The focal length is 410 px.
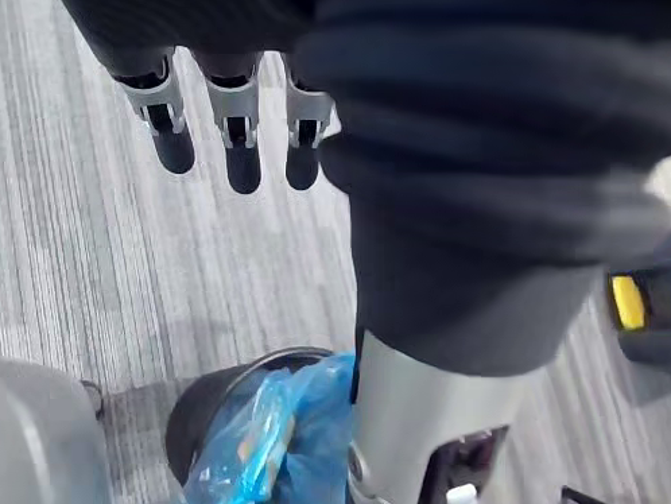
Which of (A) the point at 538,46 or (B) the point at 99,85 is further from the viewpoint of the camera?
(B) the point at 99,85

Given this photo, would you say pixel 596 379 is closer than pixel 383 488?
No

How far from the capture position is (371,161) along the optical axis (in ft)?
0.208

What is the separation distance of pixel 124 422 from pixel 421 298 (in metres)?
0.549

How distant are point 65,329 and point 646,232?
0.581 metres

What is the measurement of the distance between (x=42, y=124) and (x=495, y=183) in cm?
63.3

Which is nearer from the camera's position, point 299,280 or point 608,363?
point 299,280

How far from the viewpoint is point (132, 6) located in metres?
0.071

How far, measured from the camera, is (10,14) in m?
0.513

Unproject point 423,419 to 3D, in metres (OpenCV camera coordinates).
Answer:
(0.018, 0.034, 0.085)

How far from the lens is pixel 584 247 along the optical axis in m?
0.061

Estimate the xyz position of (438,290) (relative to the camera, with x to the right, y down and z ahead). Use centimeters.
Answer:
(1.7, 0.6, 7.0)

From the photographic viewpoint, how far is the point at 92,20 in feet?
0.253

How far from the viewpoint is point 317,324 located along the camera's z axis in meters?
0.643

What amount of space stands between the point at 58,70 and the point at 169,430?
50.3 centimetres

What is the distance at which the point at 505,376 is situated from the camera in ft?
0.258

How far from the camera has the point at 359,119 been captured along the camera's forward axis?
6.3 centimetres
